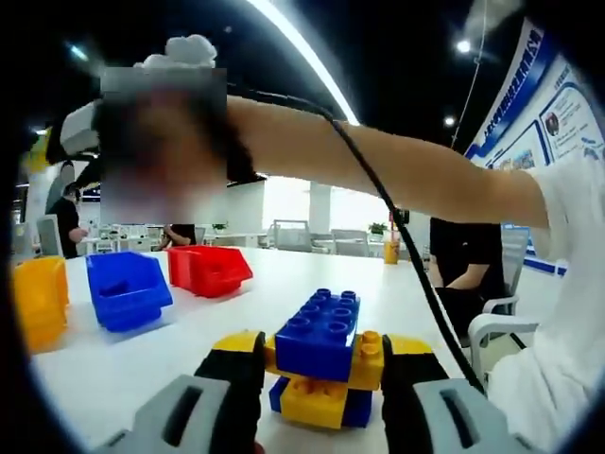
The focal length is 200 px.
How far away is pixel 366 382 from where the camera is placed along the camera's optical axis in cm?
7.3

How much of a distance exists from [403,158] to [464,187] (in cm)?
6.9

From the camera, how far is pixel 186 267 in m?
0.313

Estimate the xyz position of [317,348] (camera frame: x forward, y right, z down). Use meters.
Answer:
(0.069, 0.000, 0.040)

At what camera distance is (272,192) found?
192.23 inches

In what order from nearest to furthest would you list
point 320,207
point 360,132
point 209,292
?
point 360,132 < point 209,292 < point 320,207

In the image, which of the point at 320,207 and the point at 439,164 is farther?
the point at 320,207

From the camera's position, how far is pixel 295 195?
473.3cm

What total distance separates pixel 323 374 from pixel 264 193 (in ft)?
17.059

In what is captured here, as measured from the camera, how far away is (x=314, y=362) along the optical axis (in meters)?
0.069

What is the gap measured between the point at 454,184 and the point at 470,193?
0.074ft

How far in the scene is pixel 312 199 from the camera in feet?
15.056

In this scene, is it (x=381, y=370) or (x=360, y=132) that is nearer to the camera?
(x=381, y=370)

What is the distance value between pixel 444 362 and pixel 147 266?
0.402 metres

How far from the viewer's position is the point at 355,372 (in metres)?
0.074

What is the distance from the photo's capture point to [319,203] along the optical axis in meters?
4.544

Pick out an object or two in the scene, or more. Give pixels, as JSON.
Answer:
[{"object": "white desk", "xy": [236, 313]}, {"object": "red bin", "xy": [210, 269]}, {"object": "blue bin", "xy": [126, 288]}, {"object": "black cable", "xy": [413, 251]}, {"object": "yellow bin", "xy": [40, 301]}]

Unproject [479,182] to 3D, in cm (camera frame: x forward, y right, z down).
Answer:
(13.9, 15.8, -5.8)
